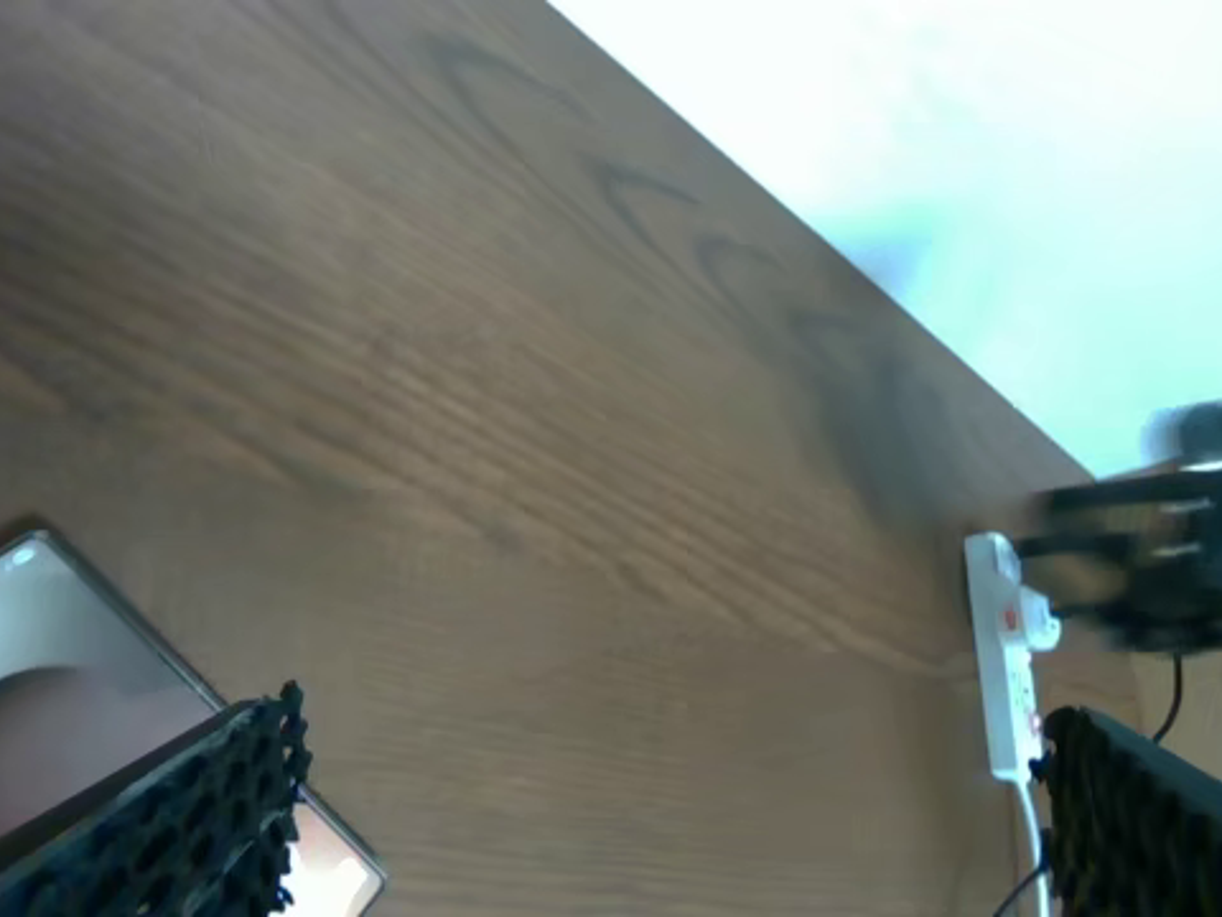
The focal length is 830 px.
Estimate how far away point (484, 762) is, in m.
0.342
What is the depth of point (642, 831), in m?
0.393
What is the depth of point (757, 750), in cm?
46.9
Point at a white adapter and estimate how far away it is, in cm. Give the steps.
Pixel: (1019, 627)
Edge pixels: (1005, 538), (1033, 761)
Size in the image = √((1033 - 1005)² + (761 - 538)²) = 225 px
Real size ≈ 18.9 cm
Distance from the camera = focal length · real size / size in the image = 830 · 18.9 / 225 = 69.7 cm
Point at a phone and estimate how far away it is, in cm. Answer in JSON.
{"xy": [21, 663], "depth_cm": 23.2}
